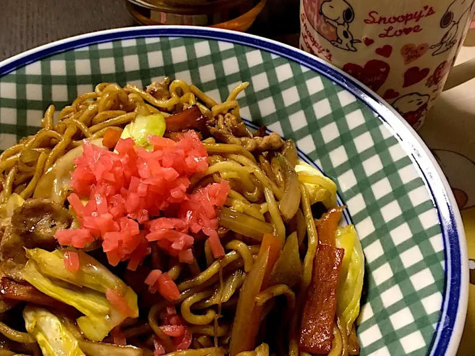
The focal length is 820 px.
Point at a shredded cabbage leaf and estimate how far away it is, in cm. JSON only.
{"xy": [83, 274], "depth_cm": 33.9}
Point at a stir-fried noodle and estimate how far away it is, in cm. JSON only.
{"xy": [139, 282], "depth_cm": 35.2}
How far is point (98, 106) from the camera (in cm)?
41.3
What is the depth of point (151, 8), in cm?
47.5
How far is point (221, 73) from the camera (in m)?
0.424
